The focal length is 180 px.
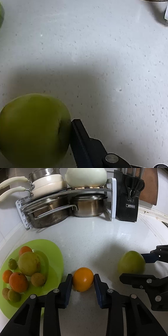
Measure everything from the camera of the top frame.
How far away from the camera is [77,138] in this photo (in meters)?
0.099

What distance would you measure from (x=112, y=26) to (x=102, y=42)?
0.036 metres

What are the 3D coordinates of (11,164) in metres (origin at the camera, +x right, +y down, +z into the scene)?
(-0.050, 0.061, 0.117)

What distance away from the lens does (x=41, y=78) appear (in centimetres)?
16.6

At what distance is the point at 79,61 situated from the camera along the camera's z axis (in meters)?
0.182

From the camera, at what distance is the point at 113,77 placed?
0.172 meters

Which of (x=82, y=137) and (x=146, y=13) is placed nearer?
(x=82, y=137)

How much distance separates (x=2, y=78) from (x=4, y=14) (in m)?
0.125

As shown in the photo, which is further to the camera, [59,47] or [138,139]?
[59,47]

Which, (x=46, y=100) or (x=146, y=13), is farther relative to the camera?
(x=146, y=13)

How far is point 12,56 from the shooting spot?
18.2 cm

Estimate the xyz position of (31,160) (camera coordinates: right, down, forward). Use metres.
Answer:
(-0.026, 0.041, 0.089)

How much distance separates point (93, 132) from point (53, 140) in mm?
53

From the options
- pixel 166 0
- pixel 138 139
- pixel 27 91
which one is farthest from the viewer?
pixel 166 0

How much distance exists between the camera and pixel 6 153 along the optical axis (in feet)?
0.303

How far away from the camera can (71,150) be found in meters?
0.128

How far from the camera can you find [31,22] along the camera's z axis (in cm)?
22.1

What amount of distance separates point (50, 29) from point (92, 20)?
2.23 inches

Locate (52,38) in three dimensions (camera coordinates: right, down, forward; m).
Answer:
(-0.035, -0.052, 0.202)

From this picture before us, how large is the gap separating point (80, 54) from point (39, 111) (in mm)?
106

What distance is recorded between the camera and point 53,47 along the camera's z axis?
19.3 cm

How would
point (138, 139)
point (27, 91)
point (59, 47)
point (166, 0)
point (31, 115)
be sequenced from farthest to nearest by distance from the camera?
point (166, 0) > point (59, 47) > point (27, 91) > point (138, 139) > point (31, 115)
